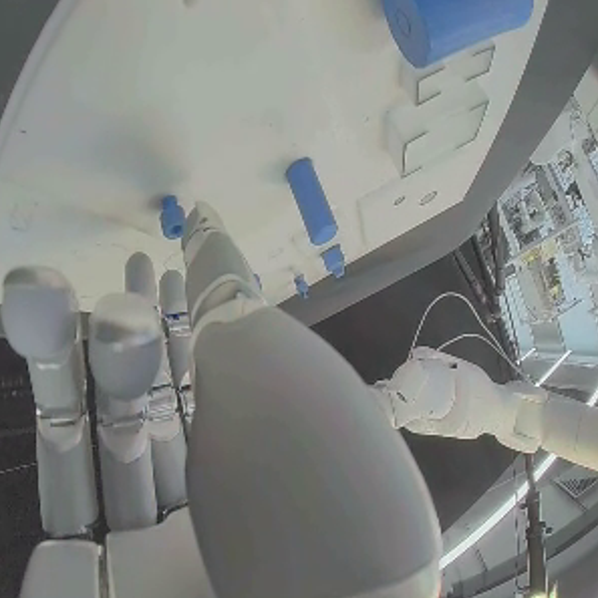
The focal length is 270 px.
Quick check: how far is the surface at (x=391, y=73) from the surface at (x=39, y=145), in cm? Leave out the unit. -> 17.5
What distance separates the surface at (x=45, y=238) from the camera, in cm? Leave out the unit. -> 11.2
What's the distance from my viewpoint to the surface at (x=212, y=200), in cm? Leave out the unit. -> 16.5
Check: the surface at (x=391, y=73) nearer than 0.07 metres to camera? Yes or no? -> no
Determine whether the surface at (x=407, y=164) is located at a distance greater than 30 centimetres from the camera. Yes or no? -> no
